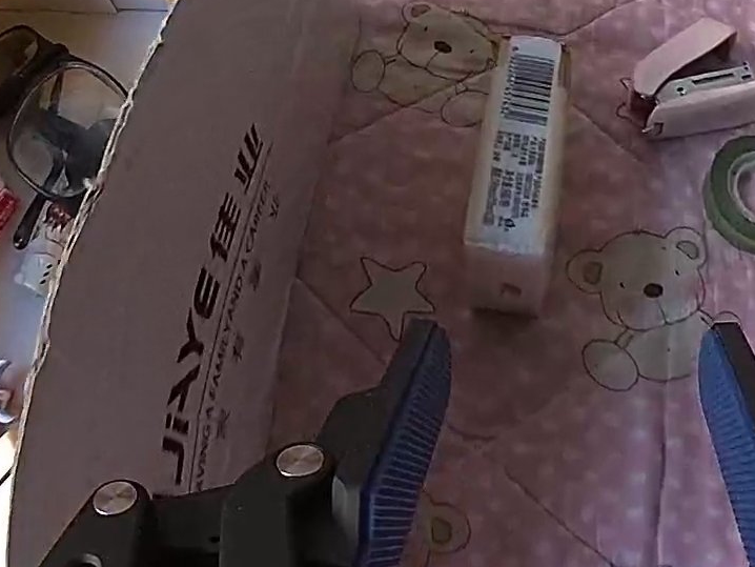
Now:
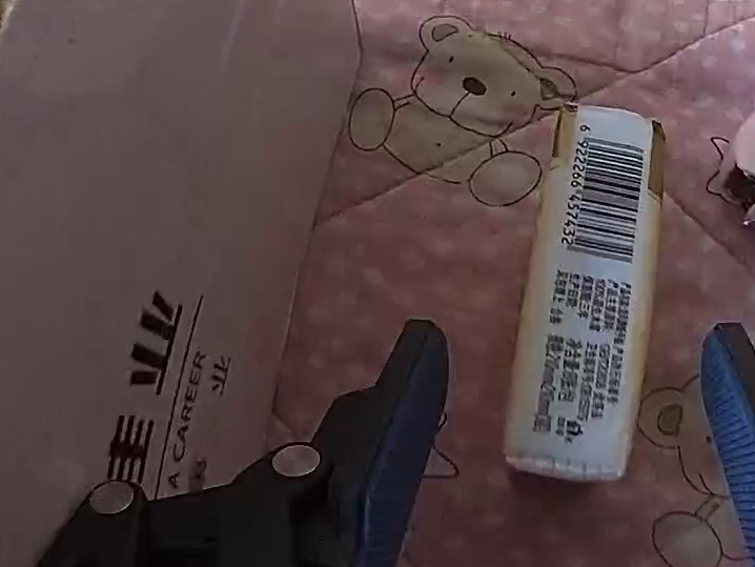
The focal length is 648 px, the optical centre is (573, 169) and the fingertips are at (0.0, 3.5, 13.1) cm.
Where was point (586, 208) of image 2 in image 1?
[515, 94]
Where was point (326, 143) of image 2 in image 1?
[336, 91]
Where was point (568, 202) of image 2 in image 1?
[503, 92]
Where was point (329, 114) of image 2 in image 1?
[338, 72]
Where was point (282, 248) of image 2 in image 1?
[306, 164]
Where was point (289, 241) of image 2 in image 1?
[311, 158]
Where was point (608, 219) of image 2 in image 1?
[530, 100]
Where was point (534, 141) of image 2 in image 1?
[487, 82]
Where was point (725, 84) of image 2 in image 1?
[631, 41]
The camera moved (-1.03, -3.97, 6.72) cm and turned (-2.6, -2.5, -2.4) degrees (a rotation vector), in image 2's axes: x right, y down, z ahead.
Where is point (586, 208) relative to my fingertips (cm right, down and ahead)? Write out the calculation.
In image 1: (515, 94)
Lens distortion: small
Without the rotation = (515, 94) rotated by (2.6, 2.5, 2.4) degrees = (547, 62)
Disparity in y = 62 - 208 = -146 px
Pixels from centre = 62 - 169 = -107 px
Depth = (focal length × move down - pixels from centre × move ahead) / disparity = (648 × (-3.97) - (-107) × 6.72) / (-146) = (-2572.56 - (-719.04)) / (-146) = -1853.52 / (-146) = 12.7 cm
Right of the camera = (x - centre x) × depth / focal length = (586 - 573) × 12.7 / 648 = 0.3 cm
Down from the camera = (y - centre y) × depth / focal length = (208 - 169) × 12.7 / 648 = 0.8 cm
From the fingertips = (right, down, depth) - fingertips = (0.3, 0.8, 12.7) - (0.0, 3.5, 13.1) = (0.3, -2.7, -0.4) cm
Between the fingers? no
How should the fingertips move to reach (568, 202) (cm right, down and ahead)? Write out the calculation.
In image 1: (503, 92)
Lens distortion: small
Without the rotation = (503, 92) rotated by (2.6, 2.5, 2.4) degrees = (535, 60)
Disparity in y = 60 - 202 = -142 px
Pixels from centre = 60 - 169 = -109 px
Depth = (focal length × move down - pixels from centre × move ahead) / disparity = (648 × (-3.97) - (-109) × 6.72) / (-142) = (-2572.56 - (-732.48)) / (-142) = -1840.08 / (-142) = 13.0 cm
Right of the camera = (x - centre x) × depth / focal length = (568 - 573) × 13.0 / 648 = -0.1 cm
Down from the camera = (y - centre y) × depth / focal length = (202 - 169) × 13.0 / 648 = 0.7 cm
From the fingertips = (right, down, depth) - fingertips = (-0.1, 0.7, 13.0) - (0.0, 3.5, 13.1) = (-0.1, -2.8, -0.1) cm
Between the fingers? no
